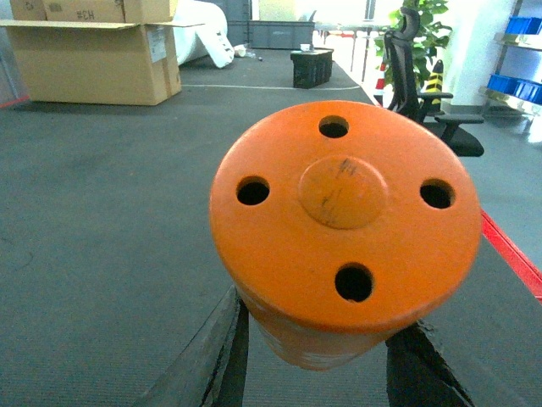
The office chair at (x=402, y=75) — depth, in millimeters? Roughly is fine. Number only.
1839
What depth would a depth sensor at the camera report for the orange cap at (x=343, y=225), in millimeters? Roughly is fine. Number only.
63
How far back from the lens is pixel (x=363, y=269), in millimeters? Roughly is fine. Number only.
64
